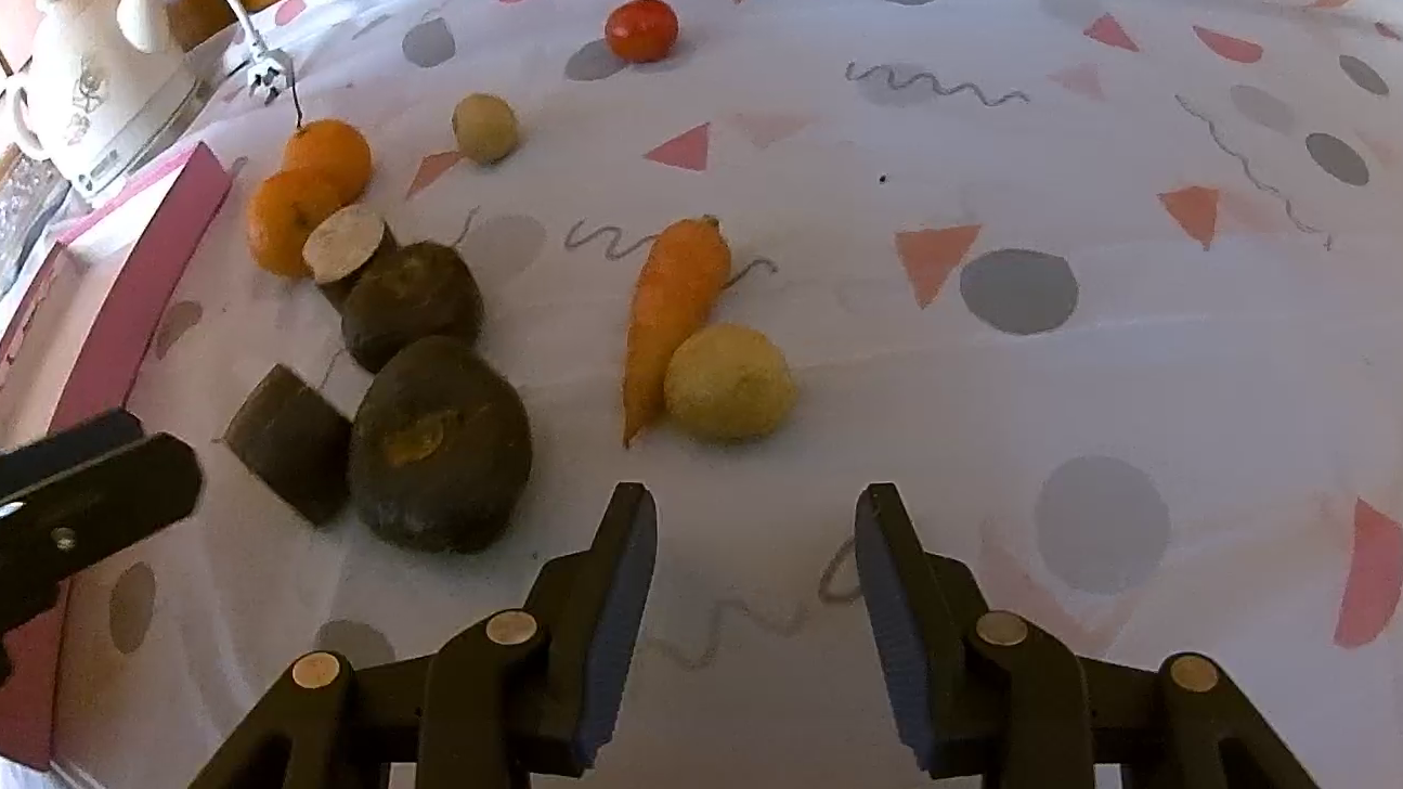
Operator: Someone sees this photo directly on a screen. Which half, right or left, should they look at to find the part of the patterned cloth located at (x=1138, y=229)?
Robot: right
Operator: Would the small red tomato located at (x=645, y=28) need a longer hook than the small yellow fruit located at (x=728, y=380) to pull it in to the camera?
Robot: yes
Operator: A scanner reads this picture one horizontal line at a time, beginning with the bottom line. Which of the small red tomato located at (x=645, y=28) or the small yellow fruit located at (x=728, y=380) does it reach first?
Robot: the small yellow fruit
